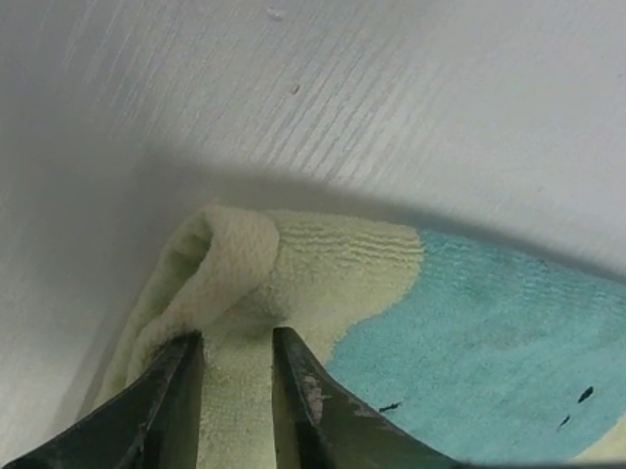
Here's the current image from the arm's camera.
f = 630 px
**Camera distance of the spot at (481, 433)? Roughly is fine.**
23 centimetres

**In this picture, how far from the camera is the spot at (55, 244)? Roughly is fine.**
12 centimetres

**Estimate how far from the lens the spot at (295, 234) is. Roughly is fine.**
13 centimetres

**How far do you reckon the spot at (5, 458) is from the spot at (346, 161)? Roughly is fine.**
11 centimetres

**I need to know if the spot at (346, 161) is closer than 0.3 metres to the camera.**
Yep

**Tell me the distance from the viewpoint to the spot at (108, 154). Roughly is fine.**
11 centimetres

